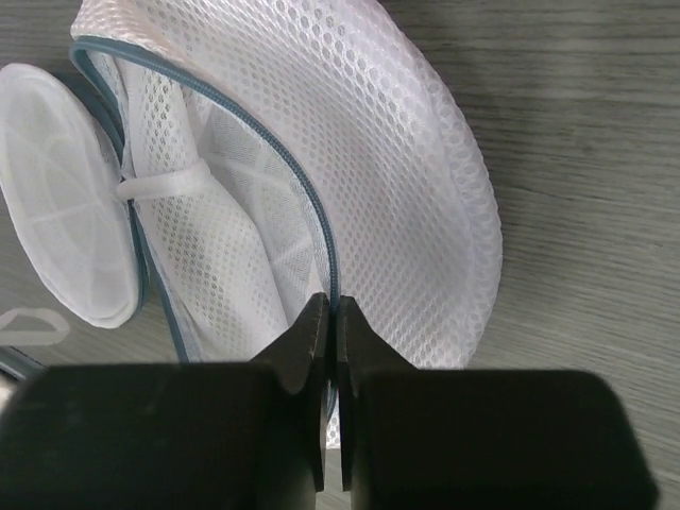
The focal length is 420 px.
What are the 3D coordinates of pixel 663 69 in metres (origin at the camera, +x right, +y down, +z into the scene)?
(0.093, -0.053, 0.119)

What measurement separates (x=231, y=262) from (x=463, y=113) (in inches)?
4.86

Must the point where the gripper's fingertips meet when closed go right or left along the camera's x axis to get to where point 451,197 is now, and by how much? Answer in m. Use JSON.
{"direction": "right", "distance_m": 0.038}

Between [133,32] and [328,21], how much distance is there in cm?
6.6

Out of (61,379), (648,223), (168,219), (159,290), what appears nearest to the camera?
(61,379)

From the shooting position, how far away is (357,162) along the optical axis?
0.15 metres

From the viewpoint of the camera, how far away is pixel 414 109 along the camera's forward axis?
0.421 feet

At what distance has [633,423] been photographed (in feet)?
0.52

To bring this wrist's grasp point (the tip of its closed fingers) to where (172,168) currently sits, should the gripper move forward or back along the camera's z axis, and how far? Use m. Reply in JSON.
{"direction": "forward", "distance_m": 0.030}

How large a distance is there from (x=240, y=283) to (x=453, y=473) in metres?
0.18

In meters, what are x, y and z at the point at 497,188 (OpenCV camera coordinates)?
(0.057, -0.024, 0.151)

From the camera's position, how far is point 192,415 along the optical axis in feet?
0.11

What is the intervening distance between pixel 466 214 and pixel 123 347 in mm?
293

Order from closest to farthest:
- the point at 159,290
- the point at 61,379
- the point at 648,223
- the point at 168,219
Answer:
1. the point at 61,379
2. the point at 648,223
3. the point at 168,219
4. the point at 159,290

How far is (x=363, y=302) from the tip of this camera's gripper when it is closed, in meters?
0.02

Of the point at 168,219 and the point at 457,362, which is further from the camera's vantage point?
the point at 168,219

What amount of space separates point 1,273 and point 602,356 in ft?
1.54

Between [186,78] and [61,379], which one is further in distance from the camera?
[186,78]

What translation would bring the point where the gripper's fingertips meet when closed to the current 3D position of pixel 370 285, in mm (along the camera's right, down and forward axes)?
(14, -6, 13)

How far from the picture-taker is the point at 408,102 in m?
0.13

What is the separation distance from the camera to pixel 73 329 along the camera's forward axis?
1.147 feet

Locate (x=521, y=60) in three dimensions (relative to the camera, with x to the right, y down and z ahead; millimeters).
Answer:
(58, -63, 134)

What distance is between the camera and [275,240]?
19.7 centimetres

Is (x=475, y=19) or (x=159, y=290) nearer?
(x=475, y=19)

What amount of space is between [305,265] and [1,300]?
37.8 centimetres

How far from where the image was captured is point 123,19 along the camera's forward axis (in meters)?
0.14

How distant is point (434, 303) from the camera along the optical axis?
0.15 meters
